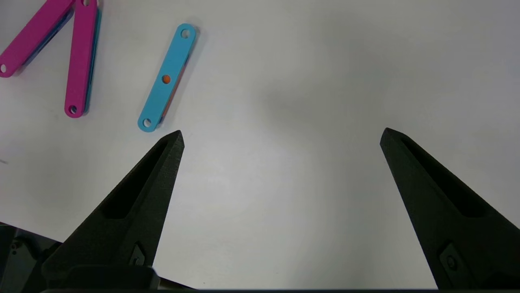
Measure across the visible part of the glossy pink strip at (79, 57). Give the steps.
True span ≈ 2.2 cm
Endpoints: (70, 57), (90, 59)
Span in pixels = √((90 − 70)² + (59 − 57)²) = 20 px
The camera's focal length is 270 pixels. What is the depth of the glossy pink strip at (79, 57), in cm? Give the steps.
Distance from the camera = focal length × true span / span in pixels = 270 × 2.2 / 20 = 29.7 cm
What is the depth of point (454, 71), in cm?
27.1
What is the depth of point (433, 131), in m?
0.279
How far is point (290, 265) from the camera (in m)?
0.304
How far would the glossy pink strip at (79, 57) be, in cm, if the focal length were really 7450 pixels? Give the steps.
Distance from the camera = focal length × true span / span in pixels = 7450 × 2.2 / 20 = 819.5 cm
